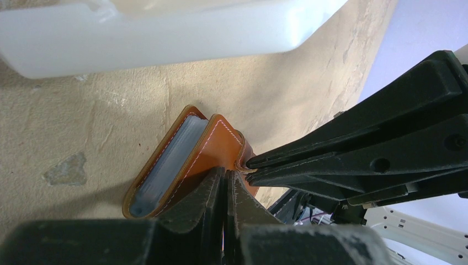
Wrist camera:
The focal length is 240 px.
Quick one: lateral offset from the jaws to the card holder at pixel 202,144?
Left 1.1 cm
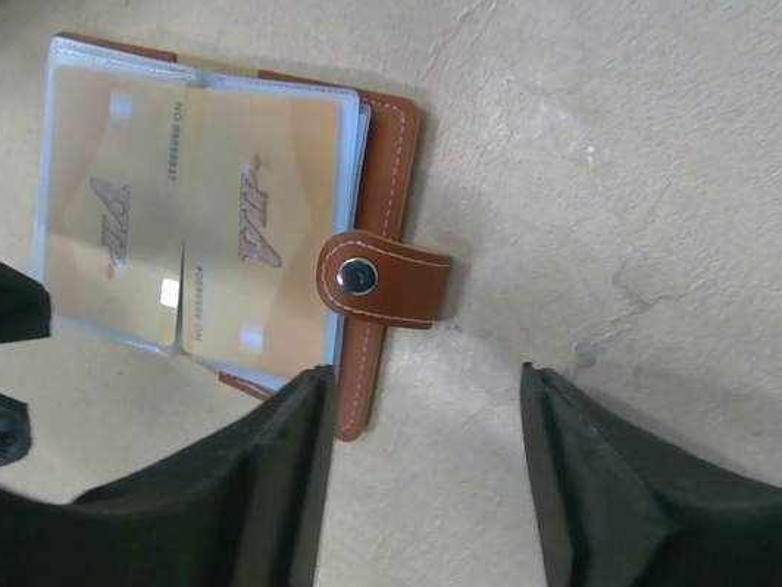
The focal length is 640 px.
Quick one: lateral offset from the jaws to the gold card at pixel 259,159?
Left 5.1 cm
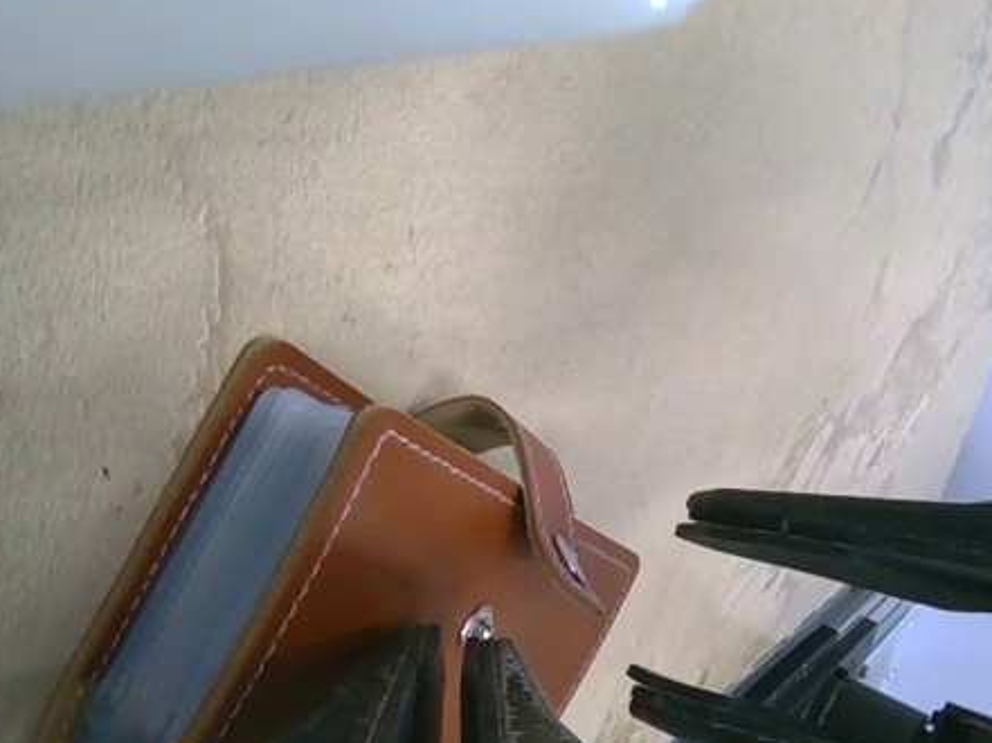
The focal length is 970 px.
Quick one: lateral offset from the jaws to the card holder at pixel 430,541?
Left 0.3 cm
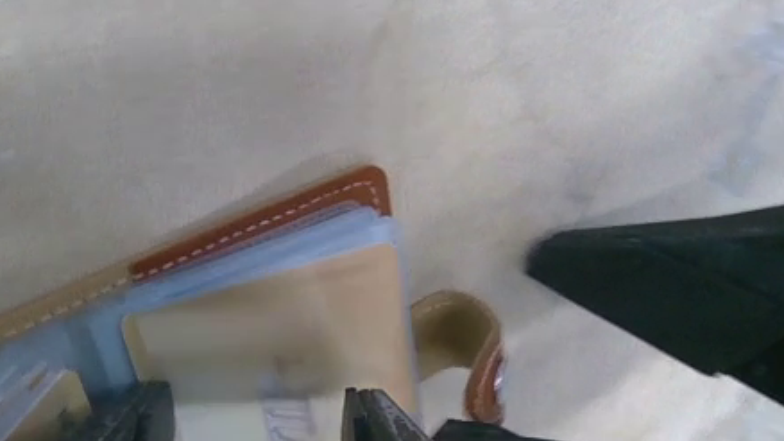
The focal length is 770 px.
Quick one: lateral offset from the jaws to the gold card at pixel 258,348?
Right 0.1 cm
